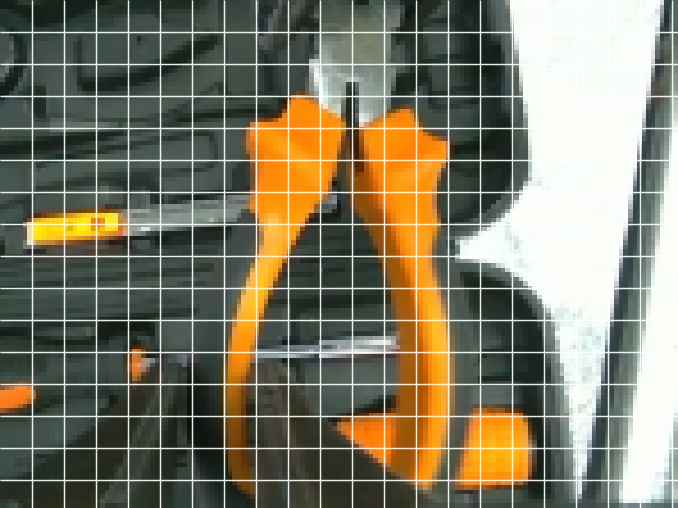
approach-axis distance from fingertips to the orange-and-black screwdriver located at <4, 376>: 0.07 m
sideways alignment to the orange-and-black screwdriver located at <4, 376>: 0.08 m to the left
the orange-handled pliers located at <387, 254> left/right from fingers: 0.03 m to the right
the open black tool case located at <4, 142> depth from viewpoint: 0.31 m
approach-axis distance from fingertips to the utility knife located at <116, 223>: 0.11 m
